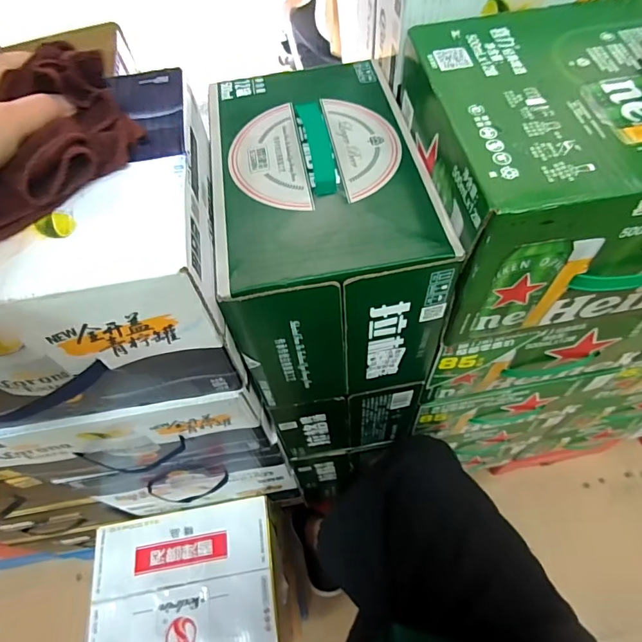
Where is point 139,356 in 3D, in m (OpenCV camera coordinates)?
(-0.127, 0.025, 0.310)

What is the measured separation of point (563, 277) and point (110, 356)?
32.6 cm

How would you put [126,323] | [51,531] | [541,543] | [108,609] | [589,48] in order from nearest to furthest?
1. [126,323]
2. [589,48]
3. [108,609]
4. [51,531]
5. [541,543]

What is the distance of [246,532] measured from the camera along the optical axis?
726mm

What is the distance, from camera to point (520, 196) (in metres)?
0.260

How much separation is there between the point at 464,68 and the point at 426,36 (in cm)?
5.0

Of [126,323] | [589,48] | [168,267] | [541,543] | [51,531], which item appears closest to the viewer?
[168,267]

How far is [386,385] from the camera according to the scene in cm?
46.2

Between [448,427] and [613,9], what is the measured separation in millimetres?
503

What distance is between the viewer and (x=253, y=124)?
0.399 m

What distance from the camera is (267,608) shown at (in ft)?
2.217

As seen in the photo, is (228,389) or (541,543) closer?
(228,389)

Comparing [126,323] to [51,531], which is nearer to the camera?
[126,323]

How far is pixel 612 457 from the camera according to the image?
3.783 ft

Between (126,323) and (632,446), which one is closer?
(126,323)

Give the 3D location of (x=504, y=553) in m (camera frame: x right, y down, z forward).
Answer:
(0.200, 0.254, 0.483)

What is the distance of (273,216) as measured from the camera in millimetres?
335

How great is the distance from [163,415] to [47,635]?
3.277 feet

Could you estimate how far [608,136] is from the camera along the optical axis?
0.284m

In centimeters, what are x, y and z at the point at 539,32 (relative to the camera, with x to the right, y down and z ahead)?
(17.0, -22.4, 34.4)

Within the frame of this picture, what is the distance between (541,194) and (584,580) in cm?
118.1

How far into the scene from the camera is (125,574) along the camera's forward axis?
715 millimetres

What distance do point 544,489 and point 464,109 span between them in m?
1.146
